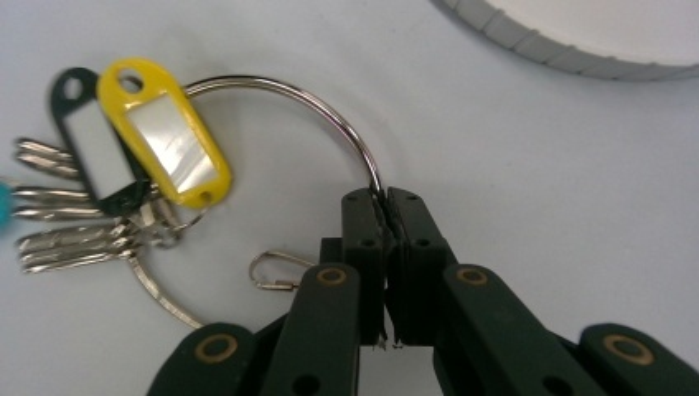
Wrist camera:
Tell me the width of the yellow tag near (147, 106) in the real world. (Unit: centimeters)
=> 2.2 centimeters.
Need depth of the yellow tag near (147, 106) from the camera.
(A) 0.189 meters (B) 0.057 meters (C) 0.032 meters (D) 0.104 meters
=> (D) 0.104 meters
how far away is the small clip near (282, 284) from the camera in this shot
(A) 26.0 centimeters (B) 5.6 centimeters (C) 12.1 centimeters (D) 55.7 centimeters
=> (C) 12.1 centimeters
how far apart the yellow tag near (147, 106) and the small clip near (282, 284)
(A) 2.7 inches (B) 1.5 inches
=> (A) 2.7 inches
